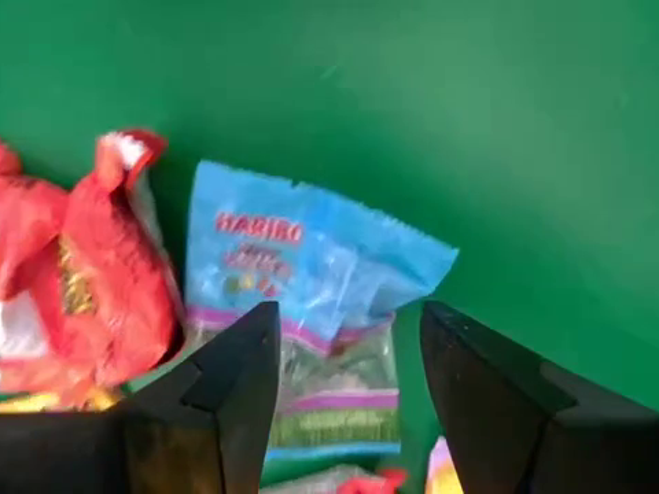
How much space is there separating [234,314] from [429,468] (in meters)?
0.083

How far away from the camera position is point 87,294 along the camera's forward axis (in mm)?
126

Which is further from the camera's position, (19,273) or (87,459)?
(19,273)

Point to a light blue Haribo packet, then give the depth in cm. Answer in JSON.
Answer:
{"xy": [308, 297], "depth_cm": 12.8}

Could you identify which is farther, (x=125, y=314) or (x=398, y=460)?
(x=398, y=460)

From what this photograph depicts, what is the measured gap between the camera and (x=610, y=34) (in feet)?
0.387

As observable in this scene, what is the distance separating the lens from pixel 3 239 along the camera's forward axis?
124mm

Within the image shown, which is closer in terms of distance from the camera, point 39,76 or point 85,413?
point 85,413

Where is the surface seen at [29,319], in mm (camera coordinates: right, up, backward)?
(-91, -22, -132)

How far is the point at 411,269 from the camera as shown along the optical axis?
12.5 cm

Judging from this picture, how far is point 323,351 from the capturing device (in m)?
0.133

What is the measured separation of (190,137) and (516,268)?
0.104m

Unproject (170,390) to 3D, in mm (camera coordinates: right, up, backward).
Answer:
(-22, -20, -62)

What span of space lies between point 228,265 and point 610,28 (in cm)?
11.9

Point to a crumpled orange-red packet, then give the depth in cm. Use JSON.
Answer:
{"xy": [47, 275], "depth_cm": 12.7}

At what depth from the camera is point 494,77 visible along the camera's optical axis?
0.400 ft

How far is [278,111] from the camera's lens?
0.128 m

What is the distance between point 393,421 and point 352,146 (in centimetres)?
8.8

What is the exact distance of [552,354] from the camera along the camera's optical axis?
13.8 cm
